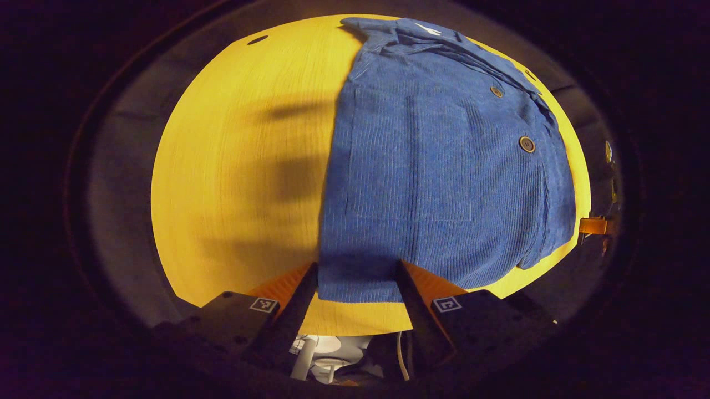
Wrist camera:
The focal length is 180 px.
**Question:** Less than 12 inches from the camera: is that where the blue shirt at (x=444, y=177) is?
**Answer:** yes

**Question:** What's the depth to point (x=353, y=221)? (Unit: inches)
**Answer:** 5.7

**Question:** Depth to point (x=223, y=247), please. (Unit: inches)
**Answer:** 5.8

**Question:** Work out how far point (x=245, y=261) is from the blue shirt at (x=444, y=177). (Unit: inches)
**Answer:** 8.5

